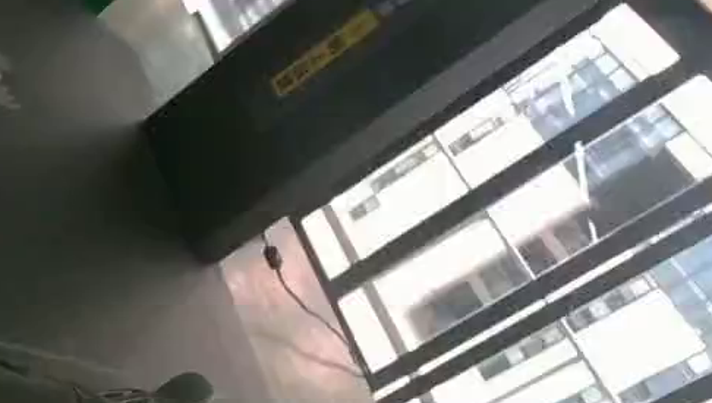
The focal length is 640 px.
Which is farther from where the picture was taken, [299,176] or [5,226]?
[299,176]

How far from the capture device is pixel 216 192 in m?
0.491

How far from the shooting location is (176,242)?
1.584ft

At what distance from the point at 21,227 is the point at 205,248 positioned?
18.8 centimetres

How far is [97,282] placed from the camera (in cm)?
34.7

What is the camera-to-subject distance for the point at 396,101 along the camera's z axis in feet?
1.503

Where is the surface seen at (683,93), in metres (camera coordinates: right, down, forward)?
(1.418, -0.464, 2.995)

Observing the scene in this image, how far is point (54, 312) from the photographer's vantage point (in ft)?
0.957

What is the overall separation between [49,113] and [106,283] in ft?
0.445

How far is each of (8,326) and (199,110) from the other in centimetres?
30.4

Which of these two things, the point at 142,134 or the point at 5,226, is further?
the point at 142,134

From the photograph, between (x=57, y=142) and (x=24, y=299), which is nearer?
(x=24, y=299)

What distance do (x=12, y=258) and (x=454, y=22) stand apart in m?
0.327

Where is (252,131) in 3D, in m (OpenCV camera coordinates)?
(-0.082, -0.054, 0.498)

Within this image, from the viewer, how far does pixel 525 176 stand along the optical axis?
3123 millimetres

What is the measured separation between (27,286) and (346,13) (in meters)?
0.320

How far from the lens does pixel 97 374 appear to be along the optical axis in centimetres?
29.5

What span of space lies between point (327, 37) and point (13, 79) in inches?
9.01

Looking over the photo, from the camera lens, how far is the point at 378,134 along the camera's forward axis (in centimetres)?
46.7

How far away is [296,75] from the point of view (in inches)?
19.65

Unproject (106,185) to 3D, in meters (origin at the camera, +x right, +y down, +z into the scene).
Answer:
(-0.175, -0.012, 0.429)
